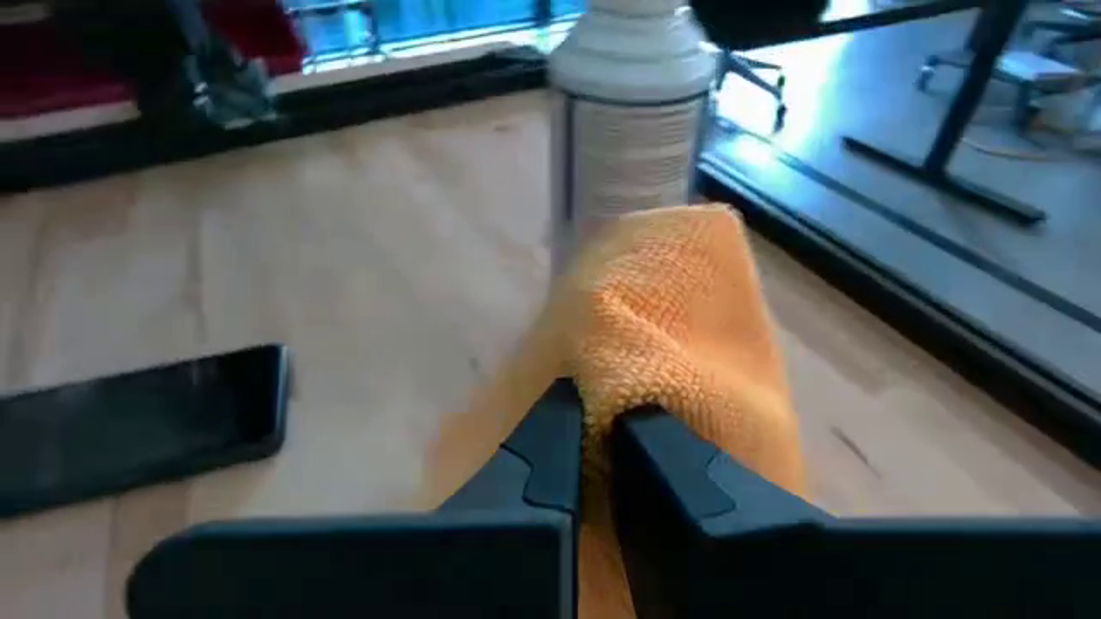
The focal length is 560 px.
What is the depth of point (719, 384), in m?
0.100
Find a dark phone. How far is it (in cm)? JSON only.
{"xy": [109, 435], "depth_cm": 26.4}
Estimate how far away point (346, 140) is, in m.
0.535
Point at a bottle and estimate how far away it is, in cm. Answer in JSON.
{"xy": [632, 61], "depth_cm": 19.3}
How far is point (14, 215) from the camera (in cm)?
43.5
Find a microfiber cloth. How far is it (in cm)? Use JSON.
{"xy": [651, 327], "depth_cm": 10.1}
